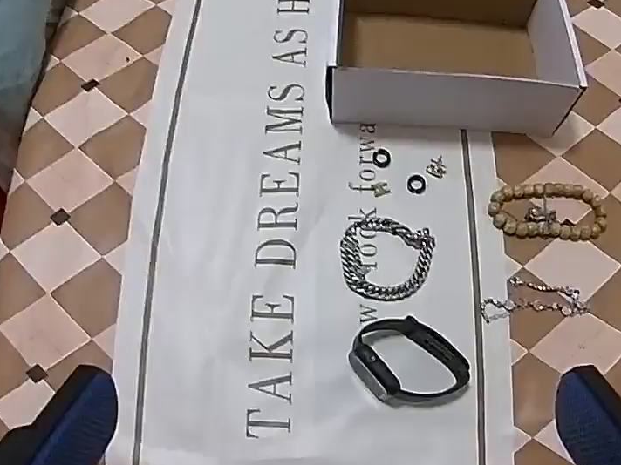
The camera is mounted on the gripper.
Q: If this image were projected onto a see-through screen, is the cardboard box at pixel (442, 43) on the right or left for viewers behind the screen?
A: left
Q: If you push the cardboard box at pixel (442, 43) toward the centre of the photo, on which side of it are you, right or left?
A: right
